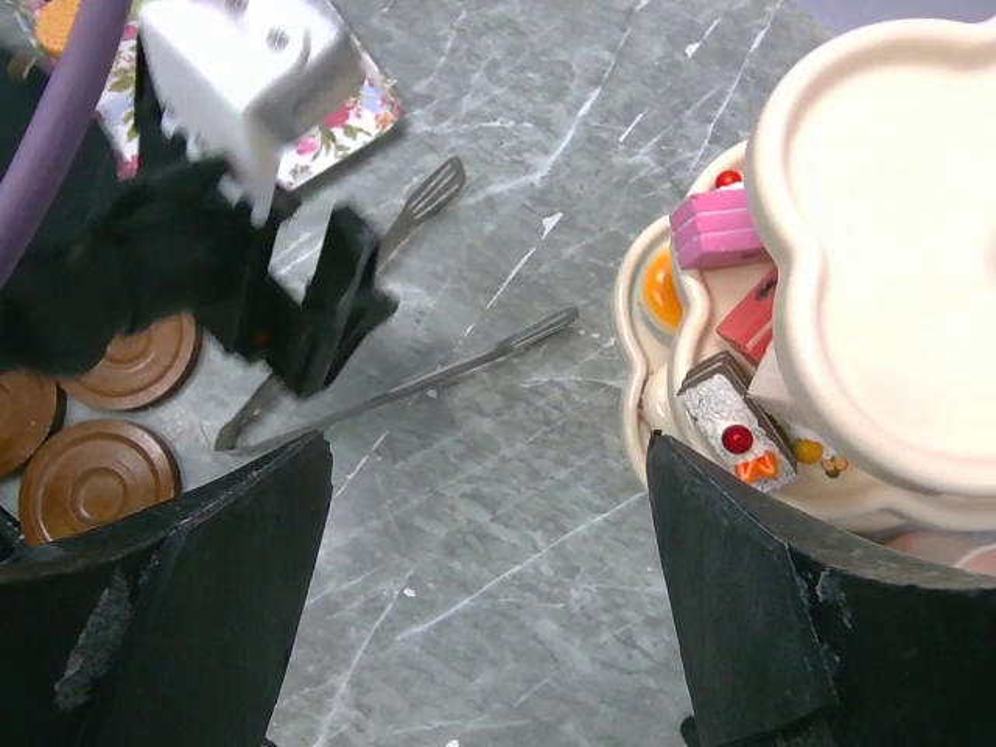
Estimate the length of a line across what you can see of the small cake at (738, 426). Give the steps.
Real size ≈ 2.9 cm
Edges: (710, 444), (763, 411)
Apparent size = √((763 − 710)² + (444 − 411)²) = 62 px
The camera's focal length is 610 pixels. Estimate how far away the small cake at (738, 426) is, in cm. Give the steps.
Depth = focal length × real size ÷ apparent size = 610 × 2.9 ÷ 62 = 28.5 cm
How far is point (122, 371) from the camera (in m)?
0.446
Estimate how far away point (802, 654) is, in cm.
6.9
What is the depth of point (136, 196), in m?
0.207
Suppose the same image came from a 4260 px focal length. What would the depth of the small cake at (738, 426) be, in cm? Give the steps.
Depth = focal length × real size ÷ apparent size = 4260 × 2.9 ÷ 62 = 199.3 cm
